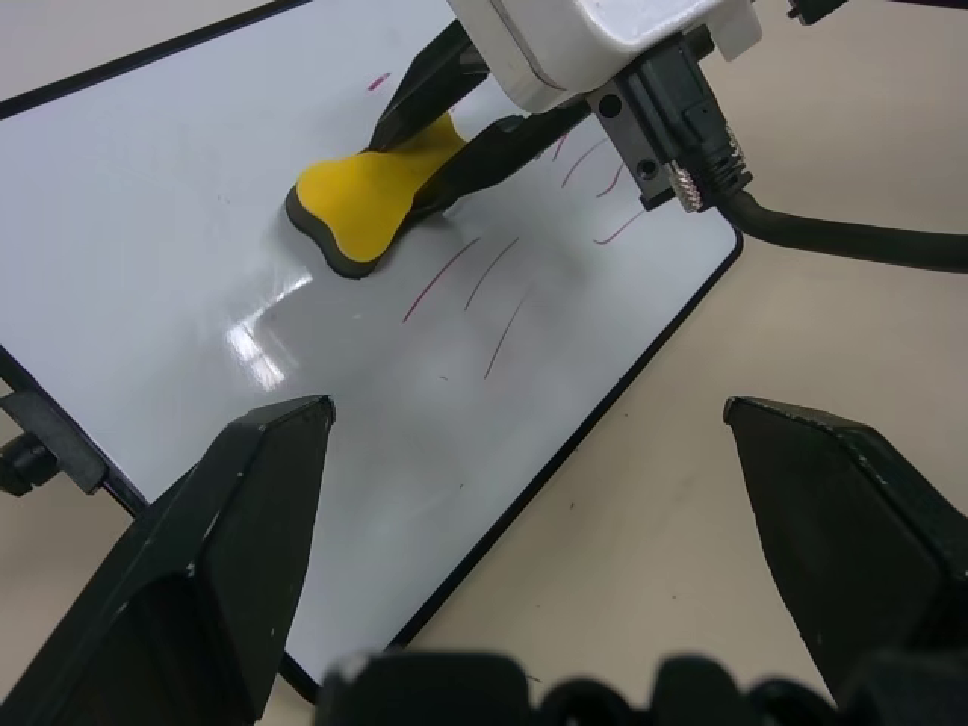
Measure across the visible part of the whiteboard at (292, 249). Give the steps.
Real size ≈ 20.2 cm
Edge pixels: (102, 81), (541, 469)
Apparent size = sqrt((541 - 102)^2 + (469 - 81)^2) = 586 px
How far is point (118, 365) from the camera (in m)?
0.171
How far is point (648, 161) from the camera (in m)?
0.129
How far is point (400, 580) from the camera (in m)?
0.201
